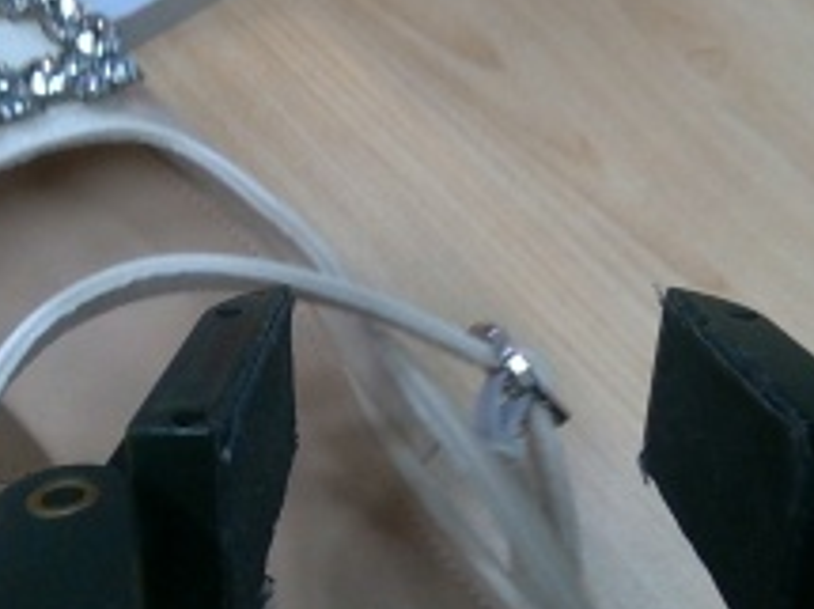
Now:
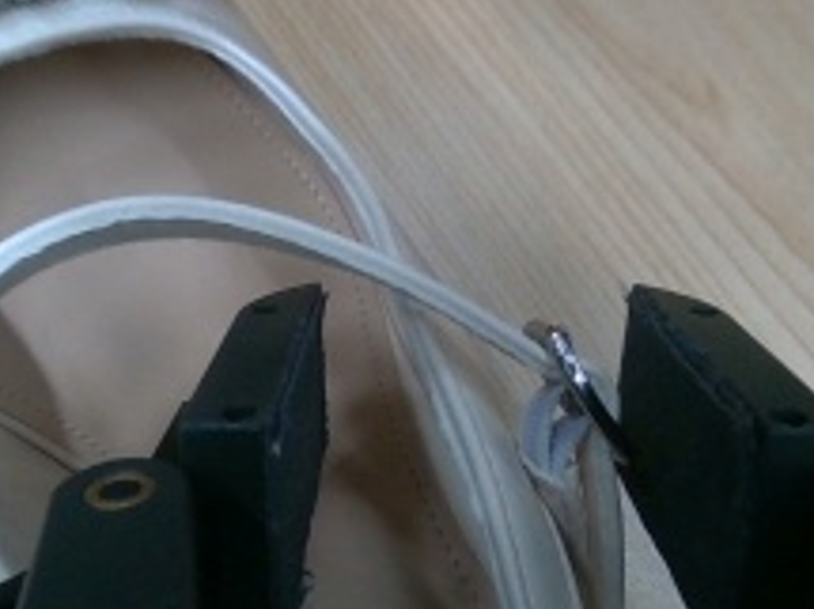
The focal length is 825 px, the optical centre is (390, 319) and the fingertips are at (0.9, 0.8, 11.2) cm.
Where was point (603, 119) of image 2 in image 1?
[498, 176]
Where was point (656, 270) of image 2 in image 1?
[561, 298]
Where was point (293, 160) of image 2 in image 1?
[240, 236]
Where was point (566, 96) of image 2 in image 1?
[464, 160]
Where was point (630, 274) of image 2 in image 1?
[539, 303]
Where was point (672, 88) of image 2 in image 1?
[551, 145]
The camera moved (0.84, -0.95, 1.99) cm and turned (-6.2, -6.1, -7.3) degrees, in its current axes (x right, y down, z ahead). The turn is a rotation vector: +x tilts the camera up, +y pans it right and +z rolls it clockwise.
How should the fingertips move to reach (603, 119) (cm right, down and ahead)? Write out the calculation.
Same point in image 1: (498, 176)
Lens distortion: small
With the camera's turn undone = (498, 176) rotated by (6.2, 6.1, 7.3) degrees = (617, 99)
Parallax in y = 99 − 119 = -20 px
Pixels from centre = 99 − 319 = -220 px
Depth = (focal length × move down − pixels from centre × move ahead) ÷ parallax = (825 × (-0.95) − (-220) × 1.99) ÷ (-20) = (-783.75 − (-437.8)) ÷ (-20) = -345.95 ÷ (-20) = 17.3 cm
Right of the camera = (x − centre x) × depth ÷ focal length = (603 − 390) × 17.3 ÷ 825 = 4.5 cm
Down from the camera = (y − centre y) × depth ÷ focal length = (119 − 319) × 17.3 ÷ 825 = -4.2 cm
Offset = (right, down, depth) − fingertips = (4.5, -4.2, 17.3) − (0.9, 0.8, 11.2) = (3.6, -5.0, 6.1) cm
Between the fingers? no
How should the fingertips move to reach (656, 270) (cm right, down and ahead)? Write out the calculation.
Same point in image 1: (561, 298)
Lens distortion: small
With the camera's turn undone = (561, 298) rotated by (6.2, 6.1, 7.3) degrees = (664, 235)
Parallax in y = 235 − 270 = -35 px
Pixels from centre = 235 − 319 = -84 px
Depth = (focal length × move down − pixels from centre × move ahead) ÷ parallax = (825 × (-0.95) − (-84) × 1.99) ÷ (-35) = (-783.75 − (-167.16)) ÷ (-35) = -616.59 ÷ (-35) = 17.6 cm
Right of the camera = (x − centre x) × depth ÷ focal length = (656 − 390) × 17.6 ÷ 825 = 5.7 cm
Down from the camera = (y − centre y) × depth ÷ focal length = (270 − 319) × 17.6 ÷ 825 = -1.0 cm
Offset = (right, down, depth) − fingertips = (5.7, -1.0, 17.6) − (0.9, 0.8, 11.2) = (4.8, -1.8, 6.4) cm
Between the fingers? no
